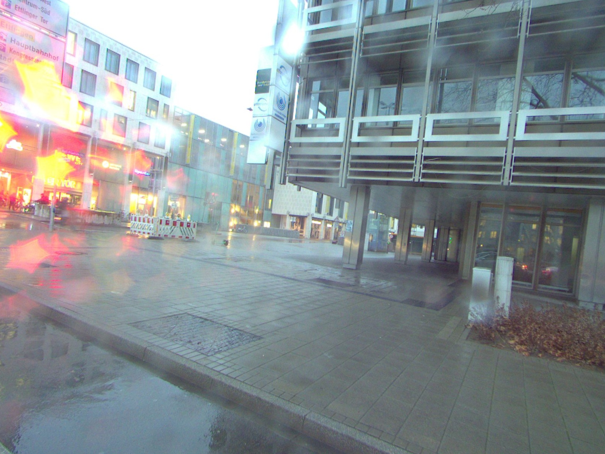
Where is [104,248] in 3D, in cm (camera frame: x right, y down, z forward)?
(-655, 69, 1246)

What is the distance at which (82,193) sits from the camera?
45.1 metres

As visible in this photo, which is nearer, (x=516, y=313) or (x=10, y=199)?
(x=516, y=313)

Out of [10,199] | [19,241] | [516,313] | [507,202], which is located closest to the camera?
[516,313]

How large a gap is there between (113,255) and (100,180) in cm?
4462

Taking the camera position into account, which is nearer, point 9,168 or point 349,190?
point 349,190

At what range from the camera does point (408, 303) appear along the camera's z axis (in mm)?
8496

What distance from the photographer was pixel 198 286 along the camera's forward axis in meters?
7.58

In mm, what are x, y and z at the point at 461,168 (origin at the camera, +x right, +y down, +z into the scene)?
(5152, -1813, 12029)

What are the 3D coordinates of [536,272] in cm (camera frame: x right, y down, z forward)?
(859, 160, 1355)

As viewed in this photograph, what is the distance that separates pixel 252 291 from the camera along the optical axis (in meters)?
7.67

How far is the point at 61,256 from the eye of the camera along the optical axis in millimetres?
9924

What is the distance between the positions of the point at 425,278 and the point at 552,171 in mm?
5185

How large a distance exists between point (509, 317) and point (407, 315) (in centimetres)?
177

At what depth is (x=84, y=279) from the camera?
7249 millimetres

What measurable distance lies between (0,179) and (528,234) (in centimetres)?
5637

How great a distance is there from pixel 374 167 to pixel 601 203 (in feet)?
22.2

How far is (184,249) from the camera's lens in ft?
66.5

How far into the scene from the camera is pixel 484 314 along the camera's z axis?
6.16 meters

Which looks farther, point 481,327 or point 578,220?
point 578,220

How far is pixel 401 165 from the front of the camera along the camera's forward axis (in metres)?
13.0

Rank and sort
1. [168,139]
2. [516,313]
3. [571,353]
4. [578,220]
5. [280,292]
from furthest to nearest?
[168,139]
[578,220]
[280,292]
[516,313]
[571,353]

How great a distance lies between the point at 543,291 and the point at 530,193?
4228 millimetres
